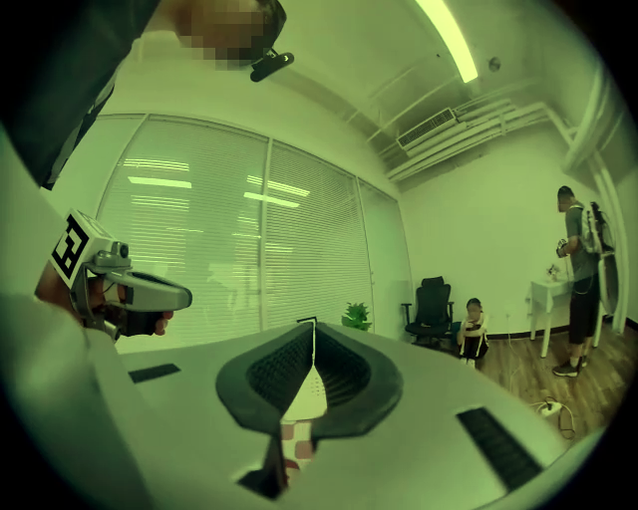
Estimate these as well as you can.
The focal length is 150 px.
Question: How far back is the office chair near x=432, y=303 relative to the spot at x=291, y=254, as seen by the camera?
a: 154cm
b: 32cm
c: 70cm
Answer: c

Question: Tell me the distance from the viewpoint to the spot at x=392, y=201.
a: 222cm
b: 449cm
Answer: a

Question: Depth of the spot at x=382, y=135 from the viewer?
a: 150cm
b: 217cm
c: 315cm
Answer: b

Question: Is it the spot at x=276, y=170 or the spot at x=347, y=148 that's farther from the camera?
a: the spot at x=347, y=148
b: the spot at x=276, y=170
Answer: a

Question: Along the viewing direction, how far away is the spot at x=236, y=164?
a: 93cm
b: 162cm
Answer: a

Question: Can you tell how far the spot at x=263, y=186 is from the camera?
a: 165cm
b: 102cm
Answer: b

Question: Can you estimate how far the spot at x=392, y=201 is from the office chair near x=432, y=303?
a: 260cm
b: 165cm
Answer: b

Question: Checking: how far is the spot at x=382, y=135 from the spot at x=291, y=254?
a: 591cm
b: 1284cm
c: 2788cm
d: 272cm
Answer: d

